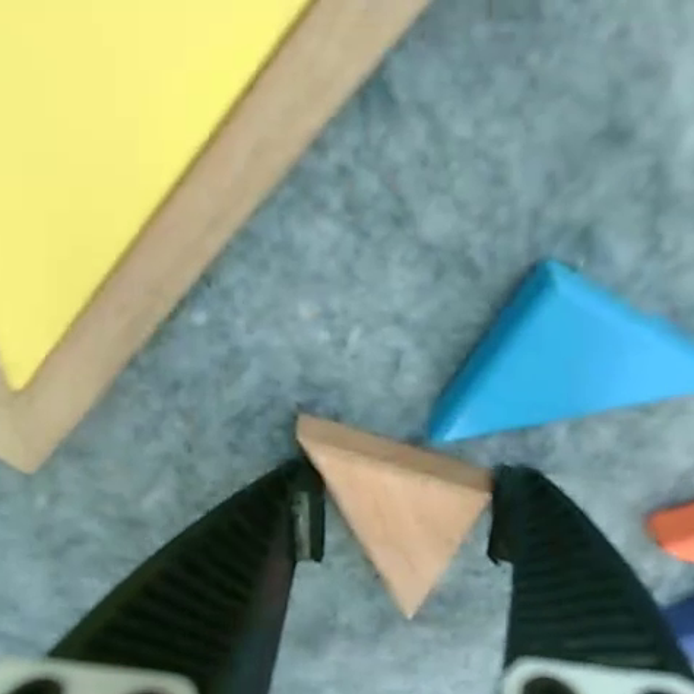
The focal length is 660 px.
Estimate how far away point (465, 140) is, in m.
0.090
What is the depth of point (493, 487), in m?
0.112
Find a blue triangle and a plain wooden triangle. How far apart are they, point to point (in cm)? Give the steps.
Blue triangle: at (569, 358), depth ≈ 9.5 cm
Plain wooden triangle: at (396, 504), depth ≈ 11.1 cm
Offset in the image plane ≈ 3.5 cm
Depth offset = 11.1 − 9.5 = 1.6 cm
Straight-line distance = √(offset in the image plane² + depth offset²) = √(3.5² + 1.6²) = 3.8 cm
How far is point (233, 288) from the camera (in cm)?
10.2
